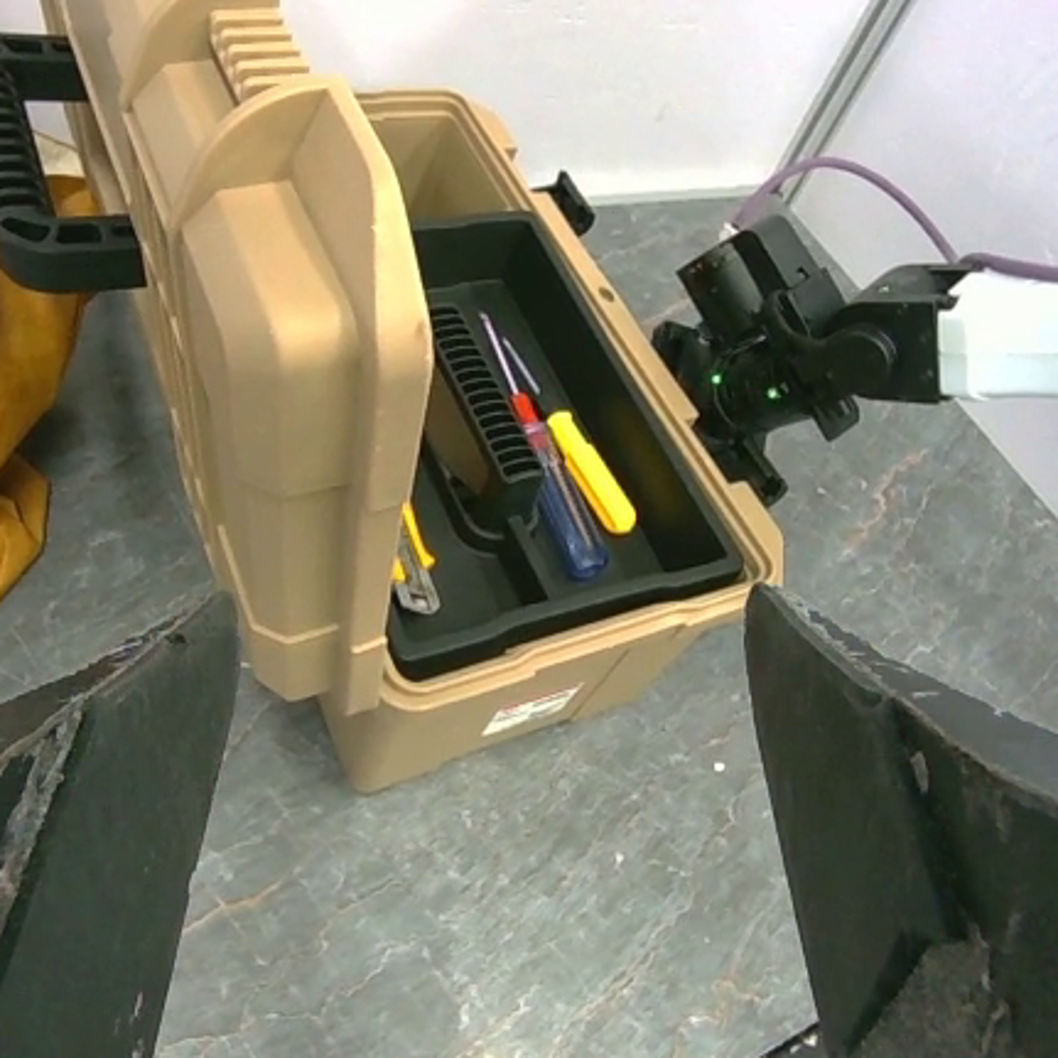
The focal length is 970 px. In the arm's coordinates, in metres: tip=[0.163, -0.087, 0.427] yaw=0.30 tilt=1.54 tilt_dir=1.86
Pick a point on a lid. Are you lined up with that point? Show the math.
Lid: pixel (251, 173)
Where the gripper would land, going straight down: (281, 1052)
Error right in the image ≈ -0.055 m
Error up in the image ≈ 0.129 m
Image right, in the arm's axes = (cos(yaw), sin(yaw)) = (cos(0.30), sin(0.30)) = (0.955, 0.296)
Image up, in the arm's axes = (-sin(yaw), cos(yaw)) = (-0.296, 0.955)
Move = error right * image right + error up * image up = -0.055 * (0.955, 0.296) + 0.129 * (-0.296, 0.955) = (-0.091, 0.107) m
Goal = tip + move = (0.163, -0.087) + (-0.091, 0.107) = (0.072, 0.020) m
Distance to move = sqrt((-0.091)^2 + 0.107^2) = 0.140 m
Lined up (within 0.02 m)? 0.140 >= 0.02, so no
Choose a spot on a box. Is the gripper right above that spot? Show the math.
Box: pixel (327, 229)
Where the gripper would land, going straight down: (281, 1052)
Error right in the image ≈ -0.035 m (measured parallel to the ground, though from here the point appears right of the landing spot)
Error up in the image ≈ 0.110 m
Image right, in the arm's axes = (cos(yaw), sin(yaw)) = (cos(0.30), sin(0.30)) = (0.955, 0.296)
Image up, in the arm's axes = (-sin(yaw), cos(yaw)) = (-0.296, 0.955)
Move = error right * image right + error up * image up = -0.035 * (0.955, 0.296) + 0.110 * (-0.296, 0.955) = (-0.066, 0.095) m
Goal = tip + move = (0.163, -0.087) + (-0.066, 0.095) = (0.097, 0.008) m
Distance to move = sqrt((-0.066)^2 + 0.095^2) = 0.116 m
Lined up (within 0.02 m)? 0.116 >= 0.02, so no
